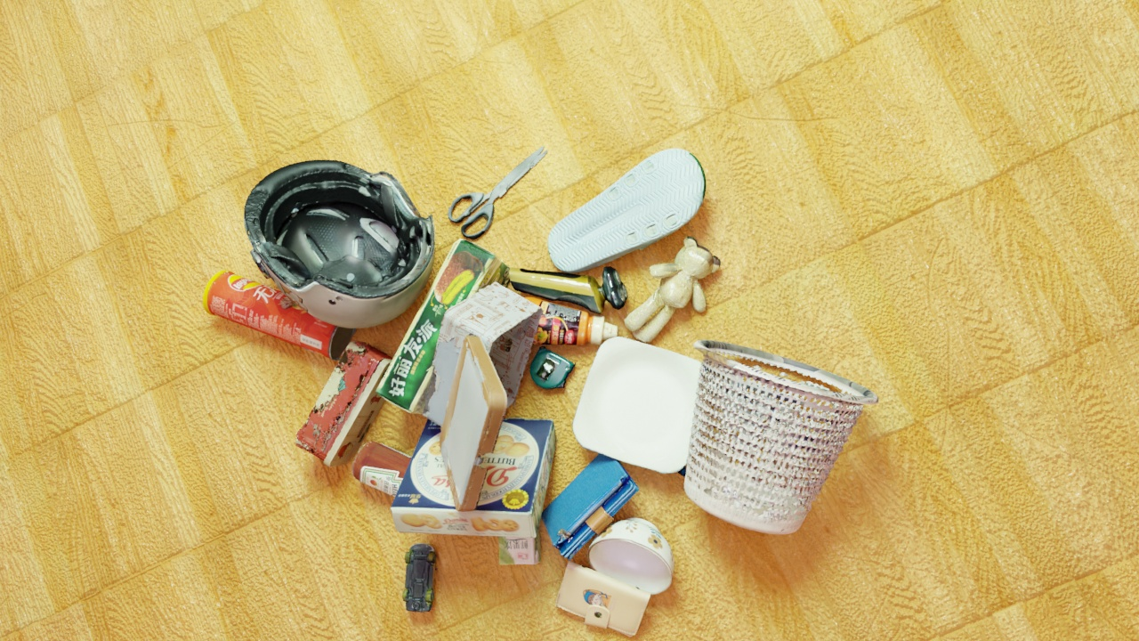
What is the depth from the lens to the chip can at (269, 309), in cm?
119.4
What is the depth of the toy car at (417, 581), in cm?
113.0
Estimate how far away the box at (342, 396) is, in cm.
115.1
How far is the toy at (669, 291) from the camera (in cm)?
111.7
